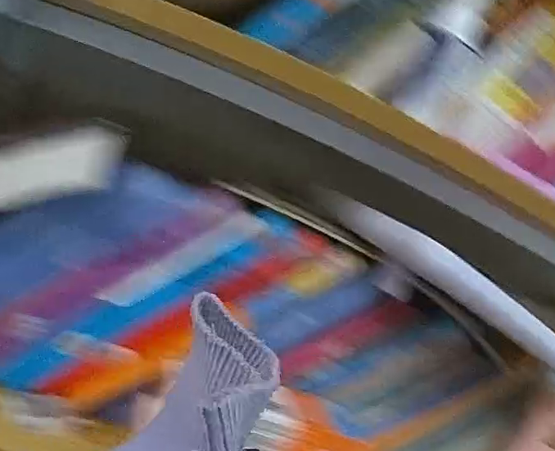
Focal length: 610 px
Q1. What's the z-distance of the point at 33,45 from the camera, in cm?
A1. 40.3 centimetres.

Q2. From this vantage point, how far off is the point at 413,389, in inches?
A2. Depth: 18.4 inches.

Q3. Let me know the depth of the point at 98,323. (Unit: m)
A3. The point at 98,323 sits about 0.396 metres away.

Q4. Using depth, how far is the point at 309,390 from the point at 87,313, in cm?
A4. Best guess: 15.8 centimetres.

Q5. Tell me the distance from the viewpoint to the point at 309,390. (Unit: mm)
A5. About 398 millimetres.

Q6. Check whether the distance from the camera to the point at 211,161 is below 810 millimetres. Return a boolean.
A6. true

